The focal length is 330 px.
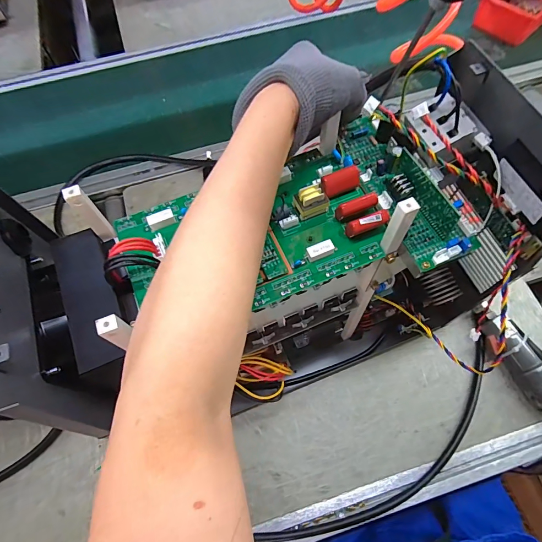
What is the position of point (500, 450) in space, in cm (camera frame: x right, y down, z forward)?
(31.1, 24.5, 40.6)

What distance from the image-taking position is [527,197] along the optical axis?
0.283 meters

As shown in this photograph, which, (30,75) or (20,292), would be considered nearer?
(20,292)

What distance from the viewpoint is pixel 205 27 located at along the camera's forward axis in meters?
0.844

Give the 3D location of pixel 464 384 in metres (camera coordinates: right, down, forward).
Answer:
(0.277, 0.165, 0.444)

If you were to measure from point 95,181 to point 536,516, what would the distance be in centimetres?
130.0

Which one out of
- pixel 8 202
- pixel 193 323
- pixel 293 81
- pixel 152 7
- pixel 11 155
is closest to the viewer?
pixel 193 323

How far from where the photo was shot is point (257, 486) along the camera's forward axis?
40.7 centimetres

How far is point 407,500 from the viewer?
381 millimetres

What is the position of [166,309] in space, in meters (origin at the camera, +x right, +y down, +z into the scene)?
(-0.051, 0.020, 0.162)

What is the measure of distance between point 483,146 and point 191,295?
0.998 ft

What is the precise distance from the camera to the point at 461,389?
1.449 ft

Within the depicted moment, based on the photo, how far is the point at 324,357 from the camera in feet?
1.589

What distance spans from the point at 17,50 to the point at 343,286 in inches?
37.53

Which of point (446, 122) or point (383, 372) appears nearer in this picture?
point (446, 122)

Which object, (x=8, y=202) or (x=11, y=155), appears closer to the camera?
(x=8, y=202)

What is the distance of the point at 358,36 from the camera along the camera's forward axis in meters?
0.804

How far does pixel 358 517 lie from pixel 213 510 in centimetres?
36.2

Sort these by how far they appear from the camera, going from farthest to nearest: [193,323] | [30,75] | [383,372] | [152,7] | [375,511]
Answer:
[152,7], [30,75], [383,372], [375,511], [193,323]

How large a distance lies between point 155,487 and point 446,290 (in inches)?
15.57

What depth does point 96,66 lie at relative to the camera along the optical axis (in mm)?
792

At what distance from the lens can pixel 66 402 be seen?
0.244 meters

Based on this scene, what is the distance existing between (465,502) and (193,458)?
1.647ft
